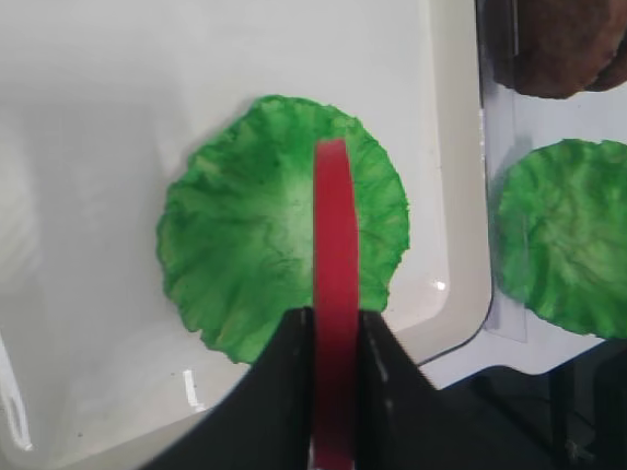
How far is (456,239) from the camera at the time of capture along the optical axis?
1.011ft

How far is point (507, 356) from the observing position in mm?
355

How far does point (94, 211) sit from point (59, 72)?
53mm

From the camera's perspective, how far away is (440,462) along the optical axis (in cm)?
6.5

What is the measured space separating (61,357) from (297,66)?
0.157 meters

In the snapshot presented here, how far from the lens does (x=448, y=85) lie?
28.8 cm

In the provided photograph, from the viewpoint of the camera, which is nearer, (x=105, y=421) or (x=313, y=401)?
(x=313, y=401)

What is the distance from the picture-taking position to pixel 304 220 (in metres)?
0.235

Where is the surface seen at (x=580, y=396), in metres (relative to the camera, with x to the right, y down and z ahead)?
(0.220, 0.133, 0.446)

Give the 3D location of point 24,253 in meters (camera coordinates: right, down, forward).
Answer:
(-0.105, 0.006, 0.201)

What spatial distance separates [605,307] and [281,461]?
0.961 ft

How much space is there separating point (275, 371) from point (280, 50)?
0.183m

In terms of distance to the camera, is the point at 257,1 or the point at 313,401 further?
the point at 257,1

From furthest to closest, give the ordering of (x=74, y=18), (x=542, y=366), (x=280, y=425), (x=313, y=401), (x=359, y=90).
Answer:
(x=542, y=366)
(x=359, y=90)
(x=74, y=18)
(x=313, y=401)
(x=280, y=425)

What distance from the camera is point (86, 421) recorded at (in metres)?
0.220

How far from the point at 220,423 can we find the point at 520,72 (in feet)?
0.870

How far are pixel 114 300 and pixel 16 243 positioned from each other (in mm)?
41

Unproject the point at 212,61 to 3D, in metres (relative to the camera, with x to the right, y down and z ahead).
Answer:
(-0.043, -0.073, 0.226)

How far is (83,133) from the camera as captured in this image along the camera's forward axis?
0.206 m

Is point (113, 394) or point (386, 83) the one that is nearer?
point (113, 394)

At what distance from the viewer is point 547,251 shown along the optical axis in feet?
1.052

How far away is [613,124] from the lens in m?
0.383

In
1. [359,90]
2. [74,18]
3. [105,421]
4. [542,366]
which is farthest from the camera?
[542,366]
